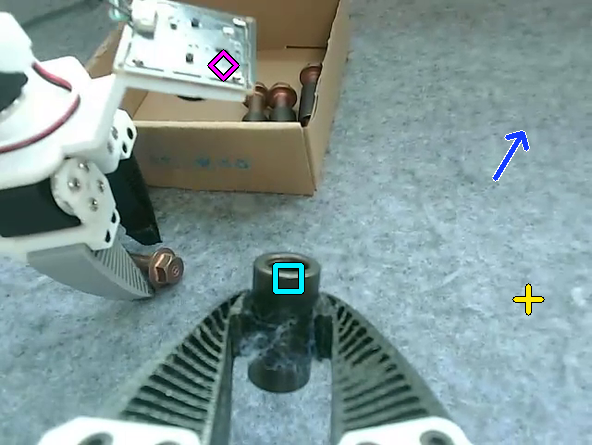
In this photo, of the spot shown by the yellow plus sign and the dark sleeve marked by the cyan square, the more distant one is the spot shown by the yellow plus sign.
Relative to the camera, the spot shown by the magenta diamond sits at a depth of 0.16 metres.
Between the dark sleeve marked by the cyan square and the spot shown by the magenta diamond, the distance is 0.10 metres.
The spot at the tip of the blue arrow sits 0.25 metres from the camera.
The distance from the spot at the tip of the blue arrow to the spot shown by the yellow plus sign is 0.11 metres.
